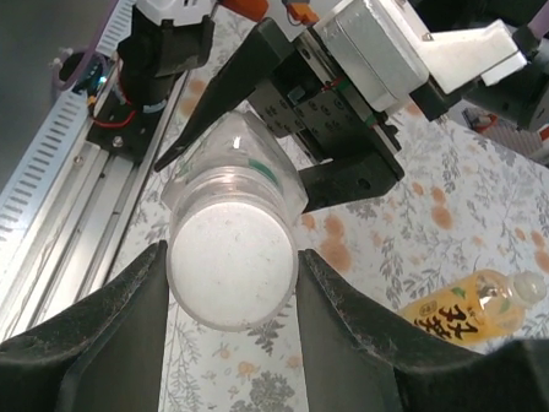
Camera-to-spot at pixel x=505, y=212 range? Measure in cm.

82.8 cm

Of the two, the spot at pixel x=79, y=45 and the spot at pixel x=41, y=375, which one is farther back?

the spot at pixel x=79, y=45

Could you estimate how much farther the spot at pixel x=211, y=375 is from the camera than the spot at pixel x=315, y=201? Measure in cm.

20.7 cm

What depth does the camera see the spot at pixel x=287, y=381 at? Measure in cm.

51.8 cm

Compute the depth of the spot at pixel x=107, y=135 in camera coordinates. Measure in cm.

55.0 cm

